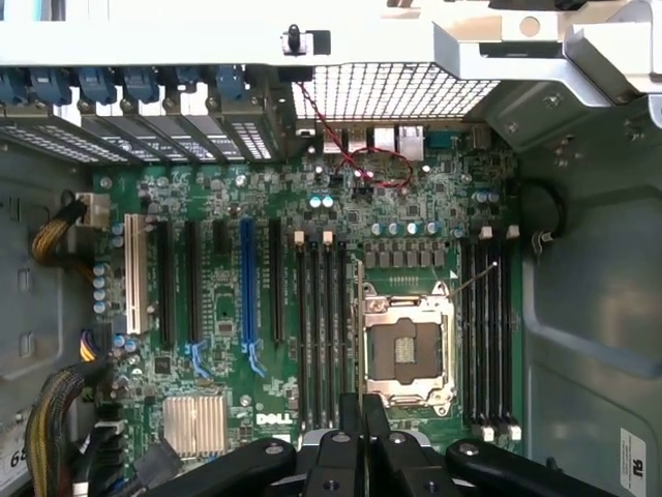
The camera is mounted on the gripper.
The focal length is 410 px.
d(the spot at pixel (x=249, y=88), the green Dell motherboard at (x=227, y=197)): 12 cm.
less depth (the spot at pixel (x=485, y=111) vs the green Dell motherboard at (x=227, y=197)): The spot at pixel (x=485, y=111).
line length the spot at pixel (x=393, y=133) to the empty CPU socket at (x=404, y=352): 16 cm.
depth to the empty CPU socket at (x=404, y=352): 31 cm.
the finned heatsink at (x=196, y=424) camera depth: 30 cm.
the spot at pixel (x=244, y=425) depth from viewpoint: 31 cm.
the spot at pixel (x=244, y=425) to the finned heatsink at (x=196, y=424) straight line: 4 cm.
